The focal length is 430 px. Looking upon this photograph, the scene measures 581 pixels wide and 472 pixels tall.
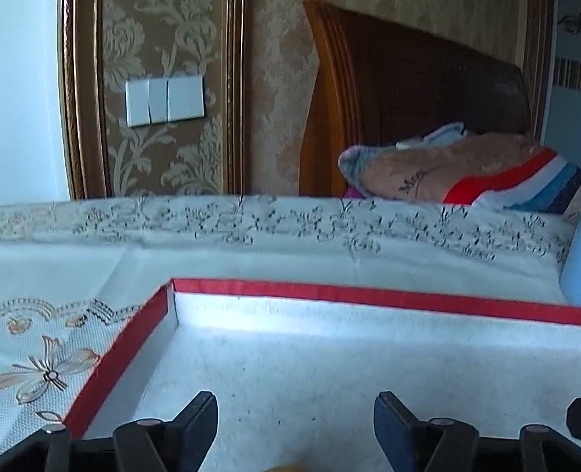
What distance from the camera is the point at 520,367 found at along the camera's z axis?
0.800 ft

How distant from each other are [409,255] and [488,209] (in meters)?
0.223

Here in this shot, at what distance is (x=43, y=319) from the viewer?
284 mm

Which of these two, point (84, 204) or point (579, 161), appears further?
point (579, 161)

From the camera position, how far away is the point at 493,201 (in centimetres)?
96.1

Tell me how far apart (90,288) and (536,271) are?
0.414 metres

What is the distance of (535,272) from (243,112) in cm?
76.1

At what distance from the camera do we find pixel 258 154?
1110 millimetres

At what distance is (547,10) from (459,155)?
7.704ft

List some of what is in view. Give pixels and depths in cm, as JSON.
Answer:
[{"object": "red-rimmed tray", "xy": [393, 298], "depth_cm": 26.9}]

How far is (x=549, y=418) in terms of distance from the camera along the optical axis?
0.202 m

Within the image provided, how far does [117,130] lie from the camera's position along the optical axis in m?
0.778

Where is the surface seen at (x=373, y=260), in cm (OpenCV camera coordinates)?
(7.5, 2.2, 38.5)

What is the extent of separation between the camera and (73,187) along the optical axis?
29.15 inches

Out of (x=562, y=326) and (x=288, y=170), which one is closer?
(x=562, y=326)

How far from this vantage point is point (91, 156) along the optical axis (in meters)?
0.750

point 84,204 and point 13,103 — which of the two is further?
point 13,103

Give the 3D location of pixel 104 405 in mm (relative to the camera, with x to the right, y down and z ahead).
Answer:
(-91, 80, 185)
